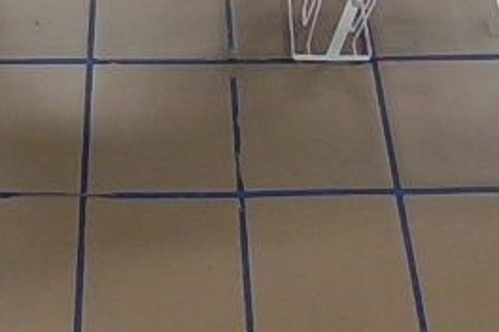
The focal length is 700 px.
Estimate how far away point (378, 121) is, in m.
1.118
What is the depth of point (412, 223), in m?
1.033
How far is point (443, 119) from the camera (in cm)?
111.7
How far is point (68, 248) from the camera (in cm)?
102.2
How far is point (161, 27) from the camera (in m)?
1.216
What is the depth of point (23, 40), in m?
1.201
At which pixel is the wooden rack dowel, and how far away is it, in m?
(356, 0), 1.029 m
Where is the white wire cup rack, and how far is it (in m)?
(329, 2), 1.225 m
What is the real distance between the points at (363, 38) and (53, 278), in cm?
64.5
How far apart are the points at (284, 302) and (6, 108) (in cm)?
52.7
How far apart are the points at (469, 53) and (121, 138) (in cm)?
60.5
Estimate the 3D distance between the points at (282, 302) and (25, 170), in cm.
43.1
